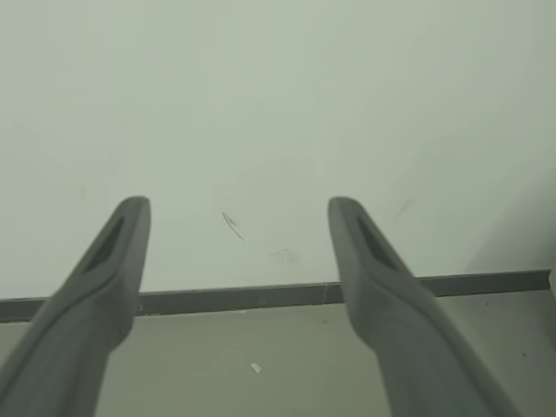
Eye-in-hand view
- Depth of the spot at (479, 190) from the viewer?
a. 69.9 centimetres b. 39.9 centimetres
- a.
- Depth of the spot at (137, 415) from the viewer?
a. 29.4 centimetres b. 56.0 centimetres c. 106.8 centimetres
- b.
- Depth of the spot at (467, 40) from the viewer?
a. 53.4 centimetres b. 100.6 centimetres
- a.
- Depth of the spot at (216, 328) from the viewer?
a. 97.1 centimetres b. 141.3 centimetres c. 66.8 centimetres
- c.
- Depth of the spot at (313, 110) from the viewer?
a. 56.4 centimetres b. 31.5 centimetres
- a.
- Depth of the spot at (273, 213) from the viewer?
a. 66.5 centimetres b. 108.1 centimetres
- a.
